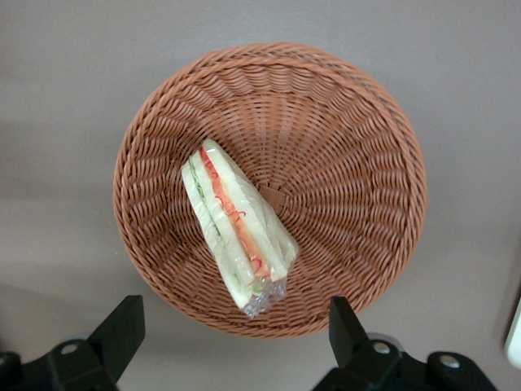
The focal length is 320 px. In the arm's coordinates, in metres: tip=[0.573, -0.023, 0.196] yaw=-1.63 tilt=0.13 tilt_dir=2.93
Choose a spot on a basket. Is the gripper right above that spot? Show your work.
Basket: at (322, 140)
Going straight down, the gripper lands at: (248, 233)
Error right in the picture ≈ 0.070 m
Error up in the picture ≈ 0.062 m
Picture right, in the arm's axes = (cos(yaw), sin(yaw)) = (cos(-1.63), sin(-1.63)) = (-0.059, -0.998)
Picture up, in the arm's axes = (-sin(yaw), cos(yaw)) = (0.998, -0.059)
Move = error right × picture right + error up × picture up = 0.070 × (-0.059, -0.998) + 0.062 × (0.998, -0.059) = (0.058, -0.074) m
Target = tip + move = (0.573, -0.023) + (0.058, -0.074) = (0.631, -0.097) m
Distance to move = √(0.058² + (-0.074)²) = 0.094 m
Lined up (within 0.02 m)? 0.094 ≥ 0.02, so no
